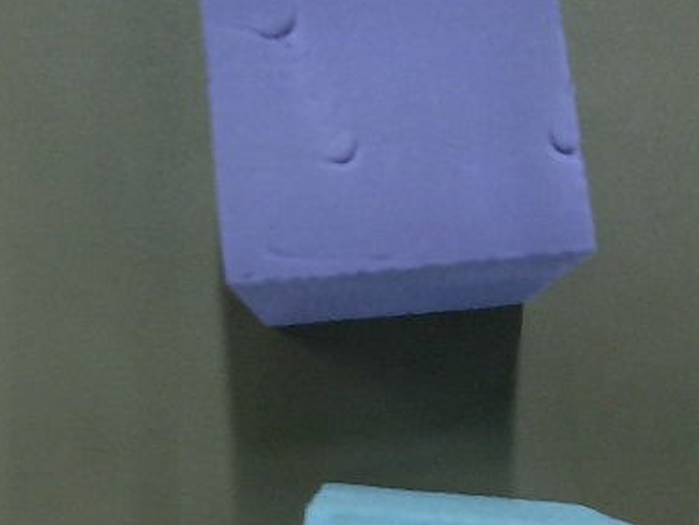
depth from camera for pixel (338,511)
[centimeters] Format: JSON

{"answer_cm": 12}

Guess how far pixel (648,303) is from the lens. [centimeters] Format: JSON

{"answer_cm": 20}

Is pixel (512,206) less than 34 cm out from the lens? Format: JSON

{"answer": true}

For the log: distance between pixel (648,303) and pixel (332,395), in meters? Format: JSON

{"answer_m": 0.08}

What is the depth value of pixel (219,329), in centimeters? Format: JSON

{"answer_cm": 20}

